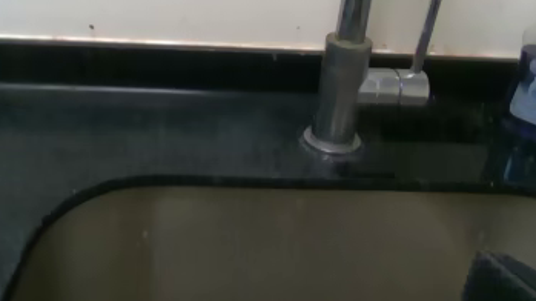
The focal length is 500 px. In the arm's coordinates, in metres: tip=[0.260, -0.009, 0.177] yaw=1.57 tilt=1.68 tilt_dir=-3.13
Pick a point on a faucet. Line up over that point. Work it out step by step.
Faucet: pixel (355, 8)
Where the gripper would land: below the picture
Gap right in the picture ≈ 0.067 m
Gap up in the picture ≈ 0.240 m
Picture right, in the arm's axes = (cos(yaw), sin(yaw)) = (cos(1.57), sin(1.57)) = (0.001, 1.000)
Picture up, in the arm's axes = (-sin(yaw), cos(yaw)) = (-1.000, 0.001)
Move = gap right · picture right + gap up · picture up = 0.067 · (0.001, 1.000) + 0.240 · (-1.000, 0.001) = (-0.240, 0.067) m
New position = tip + move = (0.260, -0.009) + (-0.240, 0.067) = (0.020, 0.058) m
Distance to move = √((-0.240)² + 0.067²) = 0.249 m
Lined up before moving (within 0.02 m)? 0.249 ≥ 0.02, so no
